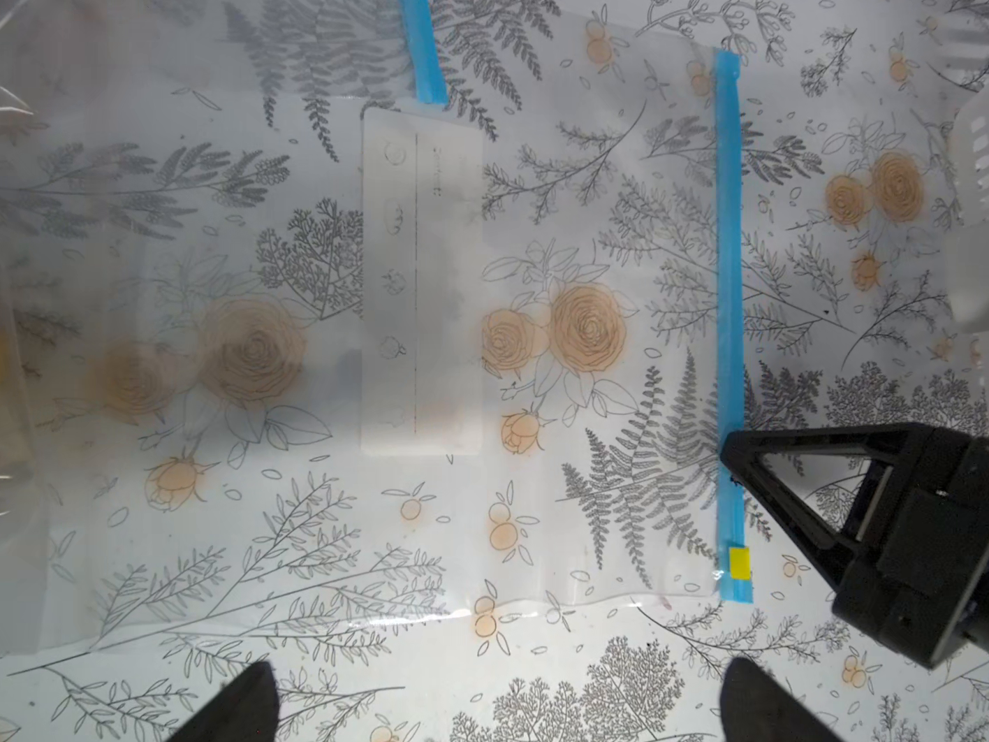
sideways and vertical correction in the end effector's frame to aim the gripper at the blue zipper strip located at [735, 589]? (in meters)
right: 0.121 meters, down: 0.091 meters
